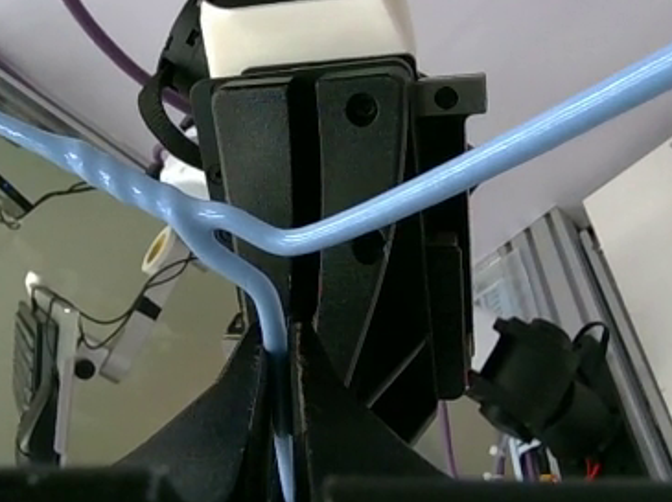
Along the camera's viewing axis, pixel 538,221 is 34.5 in out.
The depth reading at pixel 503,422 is 22.4 in.
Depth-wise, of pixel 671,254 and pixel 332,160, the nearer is pixel 332,160.
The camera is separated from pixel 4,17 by 28.6 in.
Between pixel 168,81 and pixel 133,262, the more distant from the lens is pixel 133,262.
